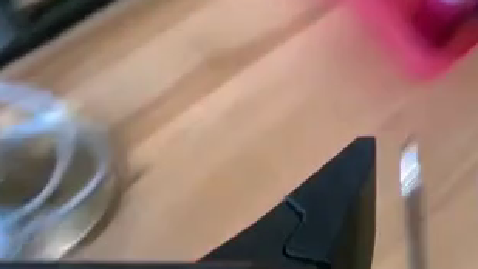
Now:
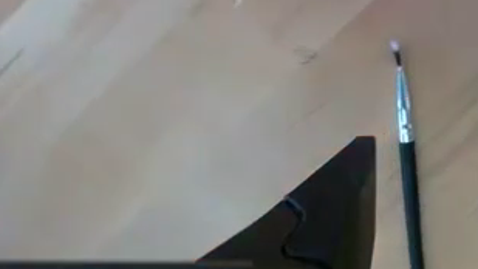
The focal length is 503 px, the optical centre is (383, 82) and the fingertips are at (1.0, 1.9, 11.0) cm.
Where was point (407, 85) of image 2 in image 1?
[417, 154]
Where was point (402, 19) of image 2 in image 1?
[415, 119]
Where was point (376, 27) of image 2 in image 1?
[400, 122]
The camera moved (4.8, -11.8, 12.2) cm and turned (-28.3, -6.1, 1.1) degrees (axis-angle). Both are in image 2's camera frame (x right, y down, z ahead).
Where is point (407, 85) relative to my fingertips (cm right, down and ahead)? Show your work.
In image 1: (417, 154)
Lens distortion: small
With the camera's turn undone = (417, 154) rotated by (28.3, 6.1, -1.1) degrees = (475, -105)
Disparity in y = -105 - 85 = -190 px
Pixels from centre = -105 - 82 = -187 px
Depth = (focal length * move down - pixels from centre * move ahead) / disparity = (503 * (-11.8) - (-187) * 12.2) / (-190) = (-5935.4 - (-2281.4)) / (-190) = -3654 / (-190) = 19.2 cm
Right of the camera = (x - centre x) * depth / focal length = (407 - 383) * 19.2 / 503 = 0.9 cm
Down from the camera = (y - centre y) * depth / focal length = (85 - 82) * 19.2 / 503 = 0.1 cm
Offset = (right, down, depth) - fingertips = (0.9, 0.1, 19.2) - (1.0, 1.9, 11.0) = (-0.1, -1.8, 8.2) cm
Would closing now pinch that exact spot? no
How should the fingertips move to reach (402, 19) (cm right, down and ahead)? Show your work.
In image 1: (415, 119)
Lens distortion: small
With the camera's turn undone = (415, 119) rotated by (28.3, 6.1, -1.1) degrees = (474, -146)
Disparity in y = -146 - 19 = -165 px
Pixels from centre = -146 - 82 = -228 px
Depth = (focal length * move down - pixels from centre * move ahead) / disparity = (503 * (-11.8) - (-228) * 12.2) / (-165) = (-5935.4 - (-2781.6)) / (-165) = -3153.8 / (-165) = 19.1 cm
Right of the camera = (x - centre x) * depth / focal length = (402 - 383) * 19.1 / 503 = 0.7 cm
Down from the camera = (y - centre y) * depth / focal length = (19 - 82) * 19.1 / 503 = -2.4 cm
Offset = (right, down, depth) - fingertips = (0.7, -2.4, 19.1) - (1.0, 1.9, 11.0) = (-0.3, -4.3, 8.1) cm
Would closing now pinch that exact spot? no
